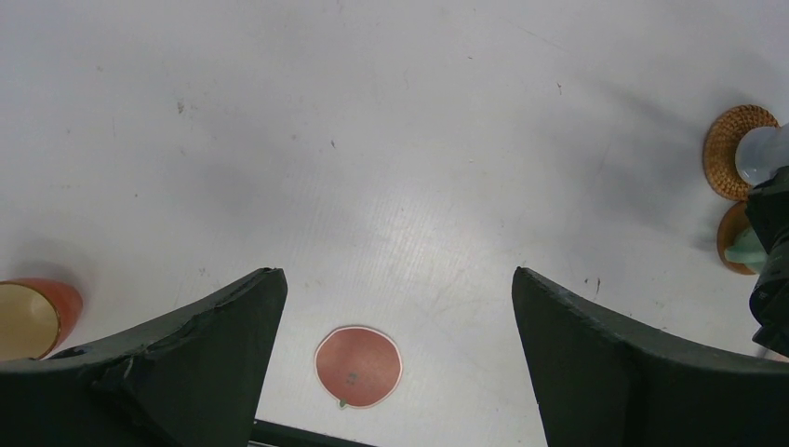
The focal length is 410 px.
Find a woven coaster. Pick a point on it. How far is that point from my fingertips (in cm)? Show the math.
Where the fingertips would meet: at (395, 277), depth ≈ 14.9 cm
Woven coaster: at (743, 118), depth ≈ 44.5 cm
Ahead = object depth − fingertip depth = 44.5 − 14.9 = 29.6 cm
Right of the fingertips ≈ 38.7 cm
Down from the fingertips ≈ -14.0 cm
Straight-line distance = √(ahead² + right² + down²) = √(29.6² + 38.7² + (-14.0)²) = 50.7 cm
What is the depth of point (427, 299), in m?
0.41
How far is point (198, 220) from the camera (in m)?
0.36
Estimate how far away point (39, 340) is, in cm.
29.8
